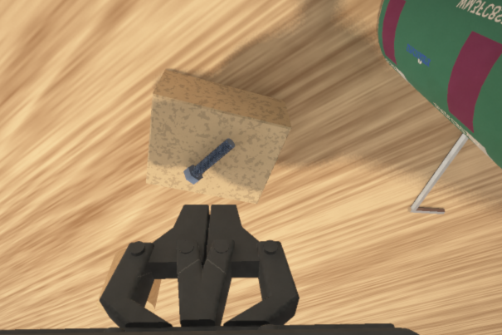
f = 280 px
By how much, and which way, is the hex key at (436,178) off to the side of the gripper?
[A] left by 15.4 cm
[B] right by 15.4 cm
[B] right by 15.4 cm
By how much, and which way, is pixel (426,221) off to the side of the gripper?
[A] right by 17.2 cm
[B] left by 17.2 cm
[A] right by 17.2 cm
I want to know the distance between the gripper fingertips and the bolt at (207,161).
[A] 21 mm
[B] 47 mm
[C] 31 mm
[B] 47 mm
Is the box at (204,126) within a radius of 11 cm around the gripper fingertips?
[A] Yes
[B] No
[A] Yes
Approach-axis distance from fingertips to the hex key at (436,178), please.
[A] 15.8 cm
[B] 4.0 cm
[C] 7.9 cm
[C] 7.9 cm
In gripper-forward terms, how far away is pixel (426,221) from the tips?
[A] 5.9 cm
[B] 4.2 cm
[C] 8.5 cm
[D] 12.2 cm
[C] 8.5 cm
